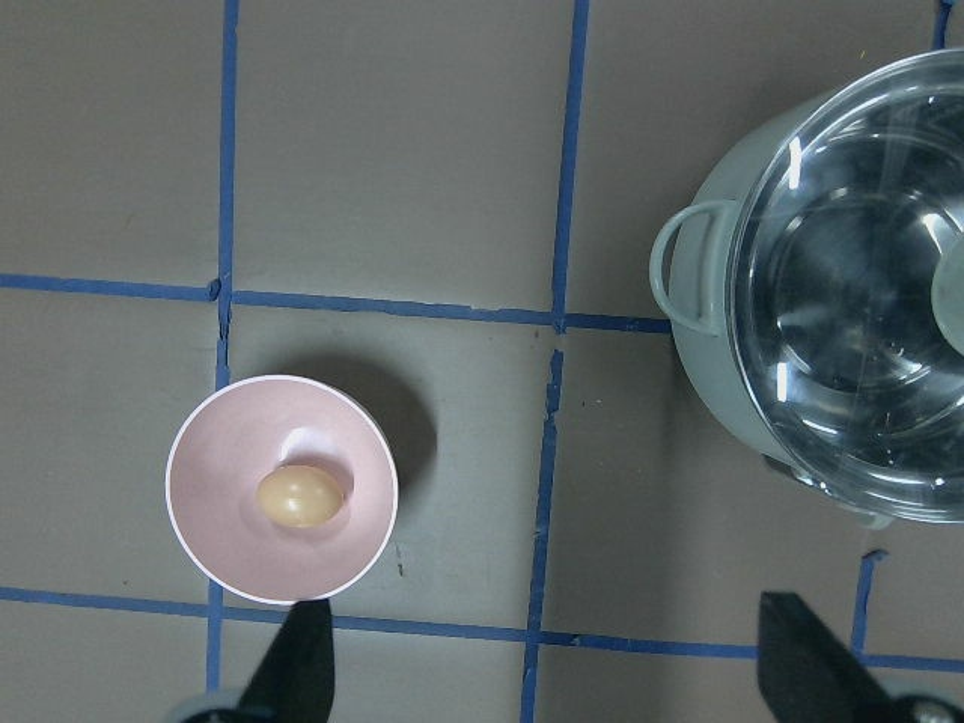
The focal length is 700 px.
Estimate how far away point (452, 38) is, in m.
0.478
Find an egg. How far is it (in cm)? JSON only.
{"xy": [298, 494], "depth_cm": 47.7}
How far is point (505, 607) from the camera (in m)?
0.522
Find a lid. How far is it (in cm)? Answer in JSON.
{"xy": [859, 302], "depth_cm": 44.8}
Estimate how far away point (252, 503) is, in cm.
50.6
